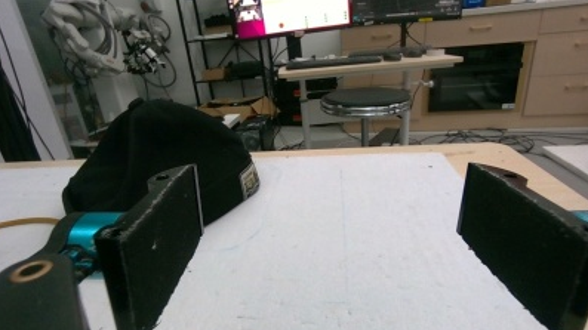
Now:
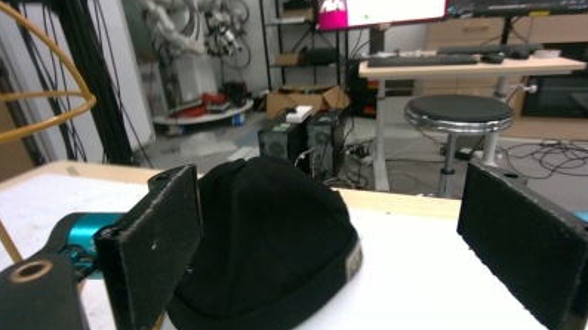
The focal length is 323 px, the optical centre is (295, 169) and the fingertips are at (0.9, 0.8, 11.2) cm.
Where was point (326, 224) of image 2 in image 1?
[223, 153]
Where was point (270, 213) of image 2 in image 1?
[168, 139]
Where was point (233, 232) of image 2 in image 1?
[131, 150]
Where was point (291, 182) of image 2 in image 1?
[185, 114]
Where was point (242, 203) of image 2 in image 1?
[138, 127]
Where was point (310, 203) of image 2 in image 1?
[206, 135]
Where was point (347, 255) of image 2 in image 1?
[240, 173]
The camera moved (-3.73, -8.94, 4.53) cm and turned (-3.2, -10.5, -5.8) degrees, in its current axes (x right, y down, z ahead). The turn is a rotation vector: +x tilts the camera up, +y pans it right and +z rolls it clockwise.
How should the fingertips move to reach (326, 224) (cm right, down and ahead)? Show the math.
Same point in image 1: (223, 153)
Lens distortion: small
Corrected for the turn = (223, 153) rotated by (3.2, 10.5, 5.8) degrees = (286, 131)
Shift in y = 131 - 224 = -93 px
Pixels from centre = 131 - 169 = -38 px
Depth = (focal length * move down - pixels from centre * move ahead) / shift = (323 * (-8.94) - (-38) * 4.53) / (-93) = (-2887.62 - (-172.14)) / (-93) = -2715.48 / (-93) = 29.2 cm
Right of the camera = (x - centre x) * depth / focal length = (326 - 295) * 29.2 / 323 = 2.8 cm
Down from the camera = (y - centre y) * depth / focal length = (224 - 169) * 29.2 / 323 = 5.0 cm
Offset = (right, down, depth) - fingertips = (2.8, 5.0, 29.2) - (0.9, 0.8, 11.2) = (1.9, 4.2, 18.0) cm
Between the fingers? no
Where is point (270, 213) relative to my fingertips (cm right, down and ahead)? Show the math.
Same point in image 1: (168, 139)
Lens distortion: small
Corrected for the turn = (168, 139) rotated by (3.2, 10.5, 5.8) degrees = (236, 113)
Shift in y = 113 - 213 = -100 px
Pixels from centre = 113 - 169 = -56 px
Depth = (focal length * move down - pixels from centre * move ahead) / shift = (323 * (-8.94) - (-56) * 4.53) / (-100) = (-2887.62 - (-253.68)) / (-100) = -2633.94 / (-100) = 26.3 cm
Right of the camera = (x - centre x) * depth / focal length = (270 - 295) * 26.3 / 323 = -2.0 cm
Down from the camera = (y - centre y) * depth / focal length = (213 - 169) * 26.3 / 323 = 3.6 cm
Offset = (right, down, depth) - fingertips = (-2.0, 3.6, 26.3) - (0.9, 0.8, 11.2) = (-2.9, 2.8, 15.1) cm
Between the fingers? no
